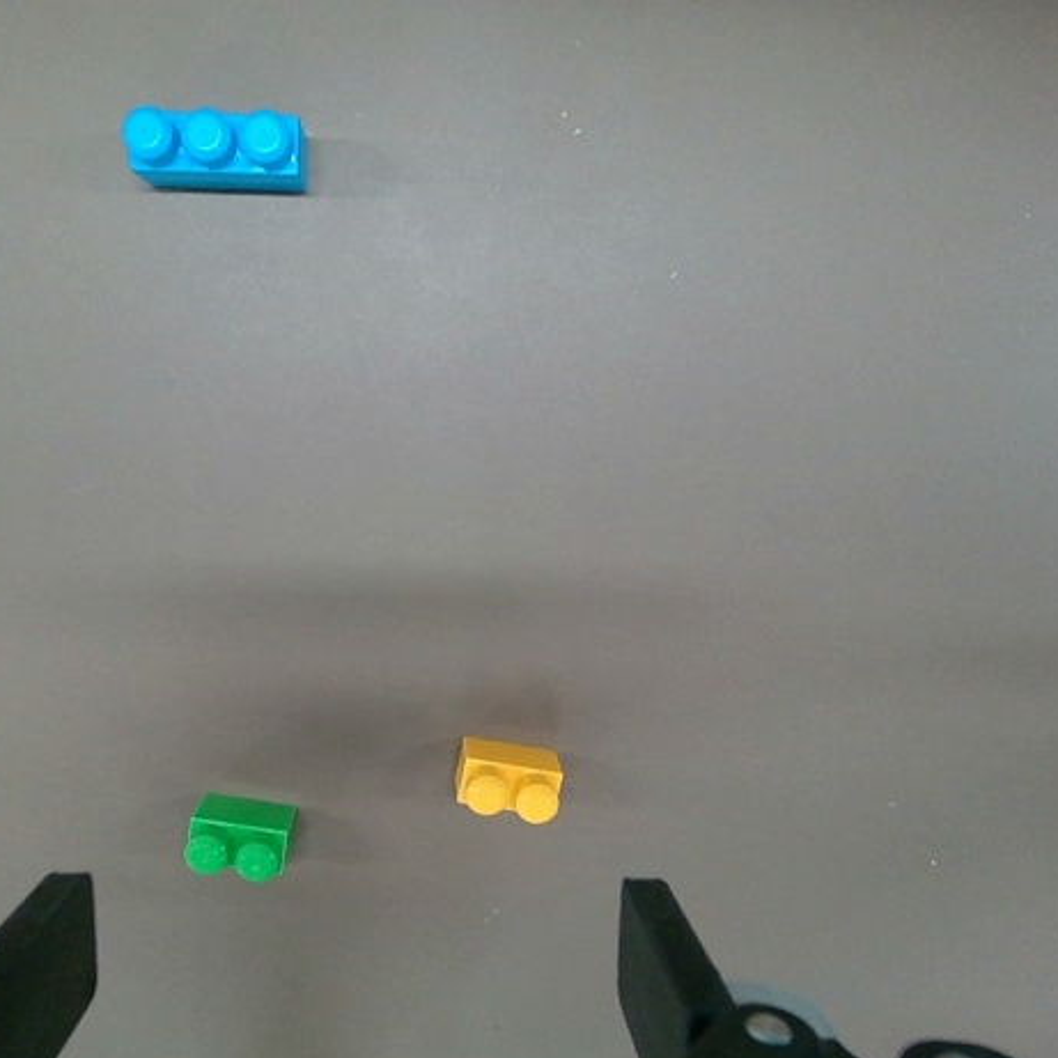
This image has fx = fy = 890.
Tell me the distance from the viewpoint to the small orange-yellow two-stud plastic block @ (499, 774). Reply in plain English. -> The picture puts the small orange-yellow two-stud plastic block @ (499, 774) at a depth of 557 mm.
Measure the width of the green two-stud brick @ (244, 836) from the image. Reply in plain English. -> A gripper closing on the green two-stud brick @ (244, 836) needs an opening of about 43 mm.
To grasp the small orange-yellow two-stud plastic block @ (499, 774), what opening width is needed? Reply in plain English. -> To grasp the small orange-yellow two-stud plastic block @ (499, 774), the gripper must open about 44 mm.
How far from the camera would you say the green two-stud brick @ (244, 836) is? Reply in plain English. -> The z-distance from the camera to the green two-stud brick @ (244, 836) is 559 mm.
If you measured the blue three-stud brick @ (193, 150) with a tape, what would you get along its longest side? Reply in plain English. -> Tip to tip, the blue three-stud brick @ (193, 150) measures about 96 mm.
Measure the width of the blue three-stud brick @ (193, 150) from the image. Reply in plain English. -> To grasp the blue three-stud brick @ (193, 150), the gripper must open about 44 mm.
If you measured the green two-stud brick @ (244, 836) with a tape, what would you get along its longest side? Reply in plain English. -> Based on the photo, the length of the green two-stud brick @ (244, 836) is estimated at 64 mm.
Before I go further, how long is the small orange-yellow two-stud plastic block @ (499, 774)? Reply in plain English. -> Lengthwise, the small orange-yellow two-stud plastic block @ (499, 774) comes in at around 64 mm.
